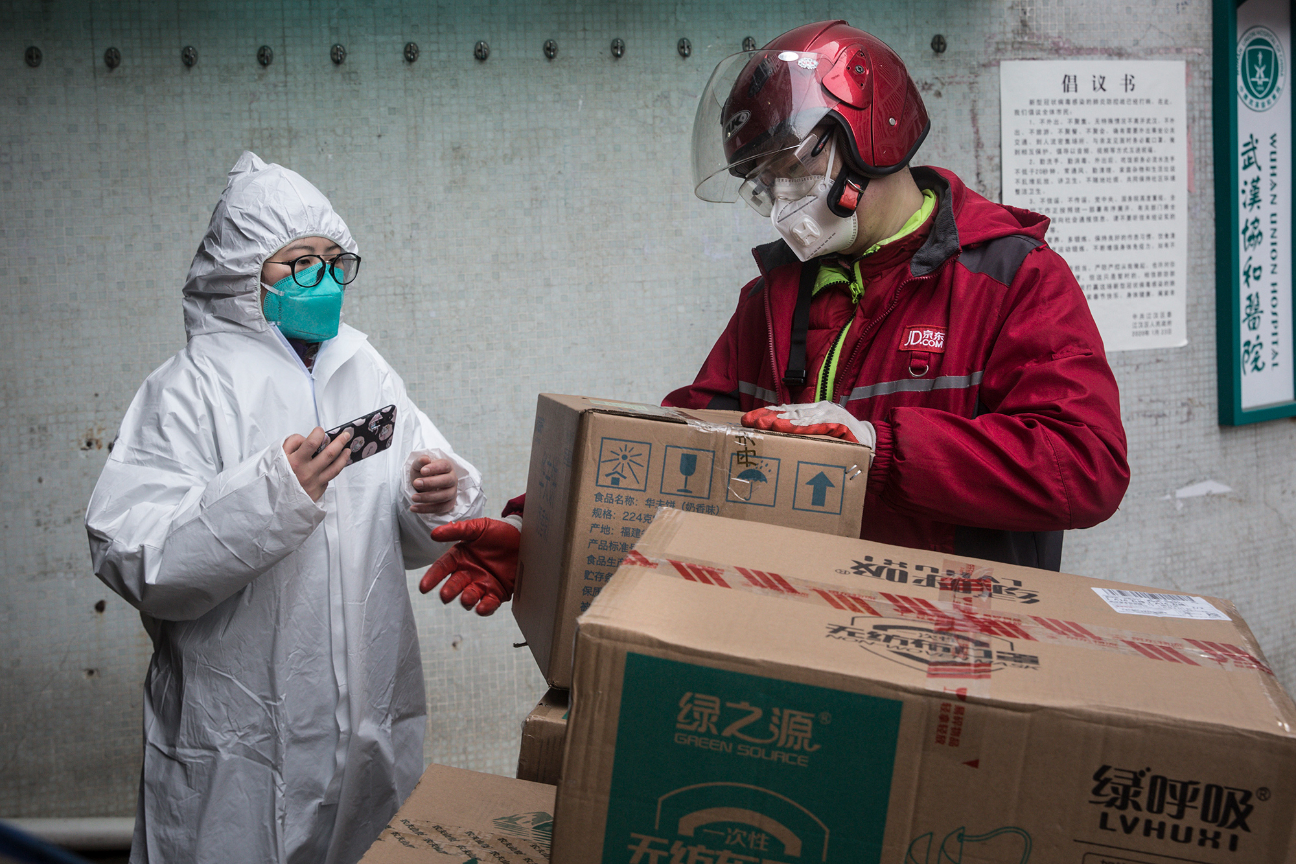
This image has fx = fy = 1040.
Depth estimate for the red motorcycle helmet, please. Round it.
1.4 metres
What's the camera depth reading for the large cardboard box with chinese label at (650, 475)? Round it.
1.1 metres
Estimate depth: the white work glove at (812, 422). Round it.
1.2 metres
I want to know how far the black-framed eyeglasses is from the camera. Round it.
1.7 metres
I'm wondering how far the spot at (210, 697) is from the red motorcycle helmet at (799, 104). Round it.
1.2 metres
What's the spatial distance between the spot at (372, 649) and the large cardboard box with chinese label at (650, 475)? Round it.
0.8 metres
What's the distance from my viewpoint to the spot at (417, 190)? Round it.
2.3 metres
How much distance separates the camera from the spot at (372, 649)? Round it.
1.7 metres
